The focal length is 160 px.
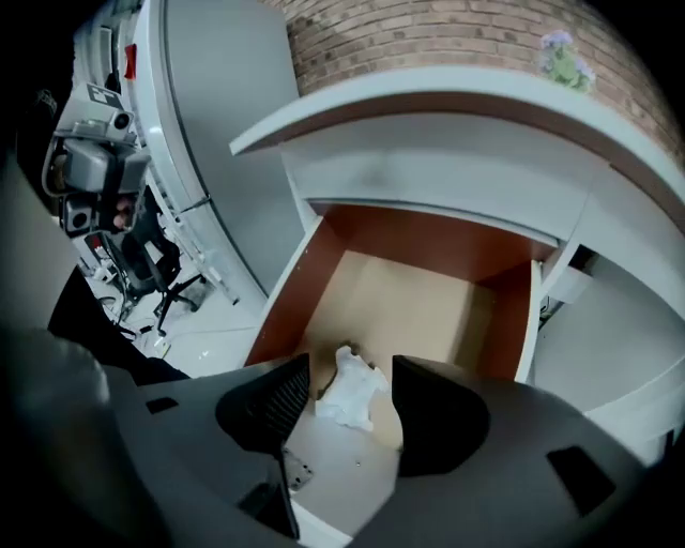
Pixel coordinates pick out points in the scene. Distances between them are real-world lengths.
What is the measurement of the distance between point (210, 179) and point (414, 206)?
0.537 meters

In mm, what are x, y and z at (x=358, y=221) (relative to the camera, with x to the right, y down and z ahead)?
(19, -77, 230)

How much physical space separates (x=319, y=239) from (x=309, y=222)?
34 millimetres

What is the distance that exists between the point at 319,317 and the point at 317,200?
22.2 centimetres

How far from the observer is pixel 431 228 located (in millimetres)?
173

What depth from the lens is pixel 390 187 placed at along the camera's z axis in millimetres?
150

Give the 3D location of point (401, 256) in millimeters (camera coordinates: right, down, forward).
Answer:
(100, -30, 274)

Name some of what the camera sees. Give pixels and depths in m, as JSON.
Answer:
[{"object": "paper", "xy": [351, 394], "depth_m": 0.228}, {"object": "drawer floor", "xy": [412, 300], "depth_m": 0.270}]

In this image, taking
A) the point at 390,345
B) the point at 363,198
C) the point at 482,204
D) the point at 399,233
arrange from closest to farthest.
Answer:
the point at 482,204 → the point at 363,198 → the point at 399,233 → the point at 390,345

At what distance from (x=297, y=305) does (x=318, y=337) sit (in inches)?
3.31

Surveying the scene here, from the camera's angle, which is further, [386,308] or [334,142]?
[386,308]

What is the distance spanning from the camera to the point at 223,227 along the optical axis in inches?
16.88

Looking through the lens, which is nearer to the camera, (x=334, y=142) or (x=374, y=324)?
(x=334, y=142)

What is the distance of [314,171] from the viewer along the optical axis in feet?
0.586

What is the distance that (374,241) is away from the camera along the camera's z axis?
0.877 feet

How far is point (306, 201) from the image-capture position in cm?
23.9

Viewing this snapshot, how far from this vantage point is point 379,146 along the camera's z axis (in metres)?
0.120

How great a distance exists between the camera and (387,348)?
0.255m
